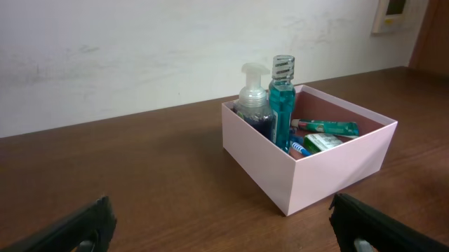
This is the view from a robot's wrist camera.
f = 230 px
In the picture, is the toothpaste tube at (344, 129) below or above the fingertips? Above
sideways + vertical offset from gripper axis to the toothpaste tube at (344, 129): Right by 208mm, down by 106mm
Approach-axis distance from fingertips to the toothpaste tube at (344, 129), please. 284mm
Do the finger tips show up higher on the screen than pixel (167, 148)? No
